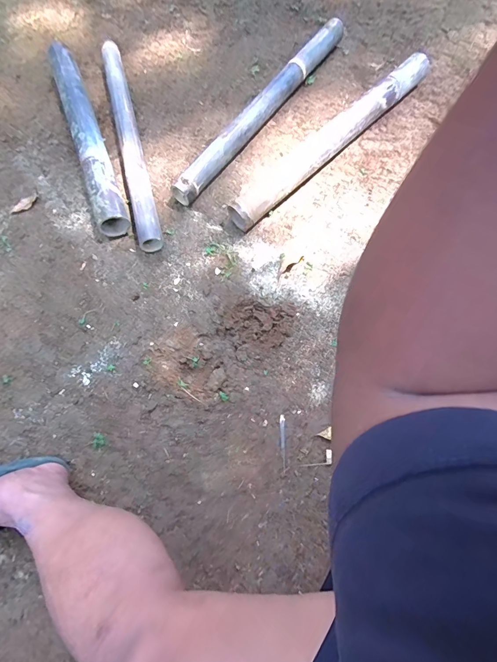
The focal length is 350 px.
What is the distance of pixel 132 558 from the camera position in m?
0.420

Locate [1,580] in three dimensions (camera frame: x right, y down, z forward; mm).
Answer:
(-436, 441, 618)

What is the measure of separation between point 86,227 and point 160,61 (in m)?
0.581

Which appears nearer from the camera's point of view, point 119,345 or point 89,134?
point 119,345

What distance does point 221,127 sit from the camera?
3.139 ft

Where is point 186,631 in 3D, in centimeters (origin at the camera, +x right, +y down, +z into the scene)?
(-6.0, 29.0, 33.7)

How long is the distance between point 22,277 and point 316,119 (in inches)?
33.72

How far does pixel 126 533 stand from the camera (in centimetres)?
45.6

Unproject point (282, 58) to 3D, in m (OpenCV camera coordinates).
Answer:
(0.101, -0.808, 1.036)

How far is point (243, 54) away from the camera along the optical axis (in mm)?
1037

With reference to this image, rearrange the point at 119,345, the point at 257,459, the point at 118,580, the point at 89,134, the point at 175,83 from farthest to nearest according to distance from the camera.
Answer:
the point at 175,83 → the point at 89,134 → the point at 119,345 → the point at 257,459 → the point at 118,580

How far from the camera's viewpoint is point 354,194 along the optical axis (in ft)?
2.932

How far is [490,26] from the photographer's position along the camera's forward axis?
1.052 meters

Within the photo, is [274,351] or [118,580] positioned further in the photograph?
[274,351]

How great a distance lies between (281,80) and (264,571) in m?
1.127

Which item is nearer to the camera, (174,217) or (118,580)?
(118,580)

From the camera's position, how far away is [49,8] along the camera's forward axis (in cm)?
107.7

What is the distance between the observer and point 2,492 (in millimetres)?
543

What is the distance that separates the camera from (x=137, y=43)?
40.95 inches

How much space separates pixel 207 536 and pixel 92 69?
1254mm

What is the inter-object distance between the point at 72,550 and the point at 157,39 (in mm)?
1311

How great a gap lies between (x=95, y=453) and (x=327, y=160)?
84.9cm

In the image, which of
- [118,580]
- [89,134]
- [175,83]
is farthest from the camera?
[175,83]
